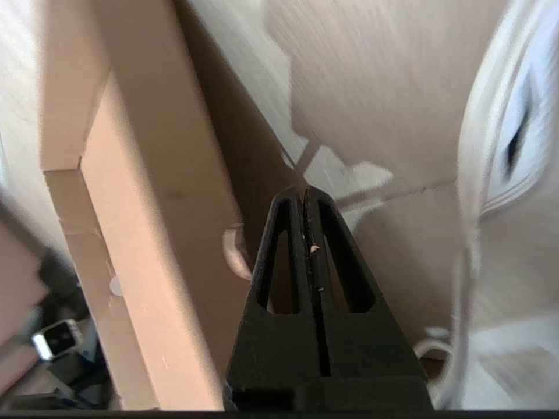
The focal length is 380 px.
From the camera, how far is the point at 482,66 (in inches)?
4.20

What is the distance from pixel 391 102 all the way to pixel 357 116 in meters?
0.016

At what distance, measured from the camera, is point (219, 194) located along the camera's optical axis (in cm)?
16.3

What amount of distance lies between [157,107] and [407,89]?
9.7 cm

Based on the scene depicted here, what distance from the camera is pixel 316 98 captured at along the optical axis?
15.2 centimetres

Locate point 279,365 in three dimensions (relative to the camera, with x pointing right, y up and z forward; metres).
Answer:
(0.000, -0.030, 0.072)

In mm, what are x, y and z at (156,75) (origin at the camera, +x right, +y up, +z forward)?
(-51, 56, 155)

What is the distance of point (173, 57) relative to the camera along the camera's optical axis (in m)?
0.160

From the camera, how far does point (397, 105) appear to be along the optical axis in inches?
5.14

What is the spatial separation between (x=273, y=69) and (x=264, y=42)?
0.011 meters

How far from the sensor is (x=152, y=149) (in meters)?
0.150

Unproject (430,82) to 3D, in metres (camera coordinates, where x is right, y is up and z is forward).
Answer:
(0.048, 0.040, 0.120)

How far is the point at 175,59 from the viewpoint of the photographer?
0.161 metres

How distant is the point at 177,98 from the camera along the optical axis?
0.523 ft

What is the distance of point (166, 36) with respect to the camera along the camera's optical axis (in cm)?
15.9

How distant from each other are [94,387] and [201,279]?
44.5 cm

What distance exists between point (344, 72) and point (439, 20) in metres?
0.037

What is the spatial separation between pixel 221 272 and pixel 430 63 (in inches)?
4.19
